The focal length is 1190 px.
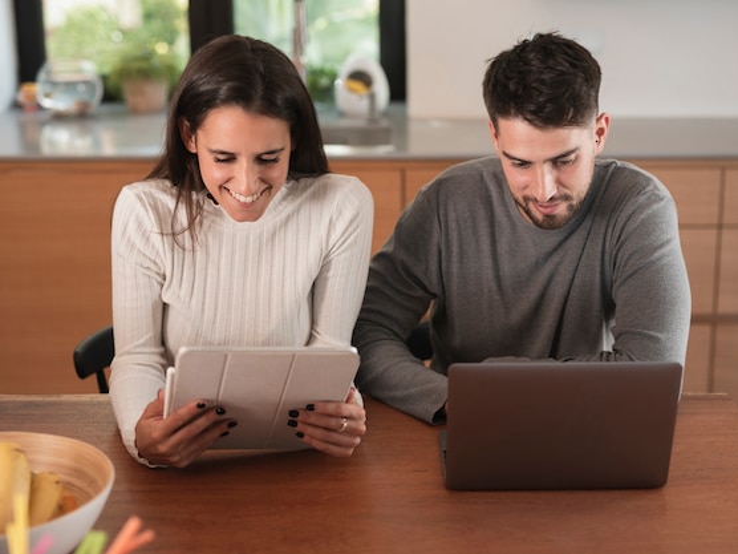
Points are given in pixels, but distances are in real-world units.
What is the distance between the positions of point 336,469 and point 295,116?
55 centimetres

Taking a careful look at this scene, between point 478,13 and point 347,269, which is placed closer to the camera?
point 347,269

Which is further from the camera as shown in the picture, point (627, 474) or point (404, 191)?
point (404, 191)

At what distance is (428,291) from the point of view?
205 cm

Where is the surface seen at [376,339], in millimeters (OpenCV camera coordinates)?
(12, 101, 1930)

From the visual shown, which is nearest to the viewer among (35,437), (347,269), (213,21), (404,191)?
(35,437)

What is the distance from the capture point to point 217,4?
374cm

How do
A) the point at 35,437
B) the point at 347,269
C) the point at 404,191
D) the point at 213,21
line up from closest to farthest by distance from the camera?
the point at 35,437, the point at 347,269, the point at 404,191, the point at 213,21

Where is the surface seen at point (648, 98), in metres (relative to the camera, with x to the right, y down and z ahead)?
(0.84, -0.54, 3.59)

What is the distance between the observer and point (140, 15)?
12.4 ft

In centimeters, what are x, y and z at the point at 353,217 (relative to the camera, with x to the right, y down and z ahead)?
(-2, -9, 186)

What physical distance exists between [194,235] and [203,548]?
0.58m

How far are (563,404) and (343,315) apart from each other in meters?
0.49

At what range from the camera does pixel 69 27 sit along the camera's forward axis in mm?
3827

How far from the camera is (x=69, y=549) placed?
1.26 m

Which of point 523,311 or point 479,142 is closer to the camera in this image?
point 523,311

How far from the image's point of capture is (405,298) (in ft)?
6.62

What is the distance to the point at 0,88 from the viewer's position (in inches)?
146

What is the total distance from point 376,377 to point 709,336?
162 centimetres

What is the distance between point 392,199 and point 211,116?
1.38 m

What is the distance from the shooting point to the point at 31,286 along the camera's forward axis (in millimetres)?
3163

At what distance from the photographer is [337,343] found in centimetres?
185

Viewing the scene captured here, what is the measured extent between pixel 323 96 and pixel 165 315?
198 centimetres
